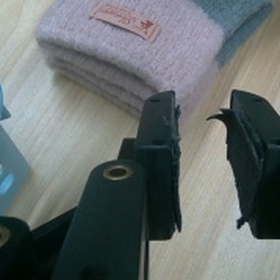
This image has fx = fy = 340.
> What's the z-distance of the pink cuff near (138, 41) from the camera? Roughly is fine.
15 cm
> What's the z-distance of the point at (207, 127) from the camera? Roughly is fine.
18 cm
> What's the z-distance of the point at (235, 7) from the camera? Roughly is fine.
17 cm
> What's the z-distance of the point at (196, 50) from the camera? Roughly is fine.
16 cm
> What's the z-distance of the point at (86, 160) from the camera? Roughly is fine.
17 cm
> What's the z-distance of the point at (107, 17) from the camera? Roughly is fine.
15 cm
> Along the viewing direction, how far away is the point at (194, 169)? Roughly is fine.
17 cm
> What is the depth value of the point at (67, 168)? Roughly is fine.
17 cm
